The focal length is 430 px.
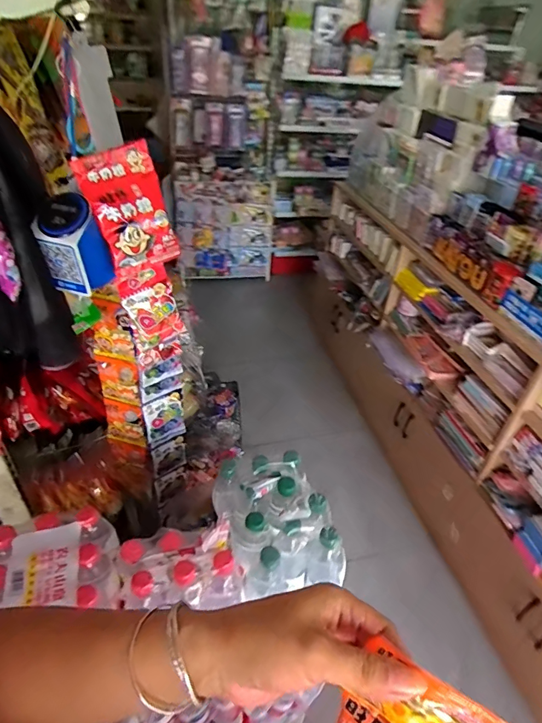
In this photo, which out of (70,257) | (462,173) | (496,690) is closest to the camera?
(70,257)

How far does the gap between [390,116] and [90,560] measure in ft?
6.497

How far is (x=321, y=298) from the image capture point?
239.0cm

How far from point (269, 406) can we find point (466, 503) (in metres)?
0.913

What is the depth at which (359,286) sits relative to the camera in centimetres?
203.7

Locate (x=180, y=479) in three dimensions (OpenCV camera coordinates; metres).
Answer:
(-0.221, 0.290, 1.059)

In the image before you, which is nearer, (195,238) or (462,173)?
(462,173)

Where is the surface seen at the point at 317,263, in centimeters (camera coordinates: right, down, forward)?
(25.4, -53.9, 236.9)

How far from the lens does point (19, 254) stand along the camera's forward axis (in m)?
0.548

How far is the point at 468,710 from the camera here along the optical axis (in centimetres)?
23.9

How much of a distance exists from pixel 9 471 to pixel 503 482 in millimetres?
1284

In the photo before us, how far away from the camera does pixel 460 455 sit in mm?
1419

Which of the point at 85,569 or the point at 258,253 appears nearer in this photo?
the point at 85,569

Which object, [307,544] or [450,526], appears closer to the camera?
[307,544]

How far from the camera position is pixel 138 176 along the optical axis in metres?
0.615

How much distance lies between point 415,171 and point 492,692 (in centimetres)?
172.6

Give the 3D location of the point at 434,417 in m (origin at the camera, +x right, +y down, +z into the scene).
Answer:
(0.599, 0.206, 1.583)

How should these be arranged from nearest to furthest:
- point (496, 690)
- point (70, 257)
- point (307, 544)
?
point (70, 257), point (307, 544), point (496, 690)

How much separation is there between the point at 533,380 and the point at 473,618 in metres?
0.790

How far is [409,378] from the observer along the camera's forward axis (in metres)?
1.657

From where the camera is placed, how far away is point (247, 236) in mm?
2834

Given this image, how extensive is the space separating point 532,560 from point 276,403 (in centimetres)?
115.1

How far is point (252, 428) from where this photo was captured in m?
1.971
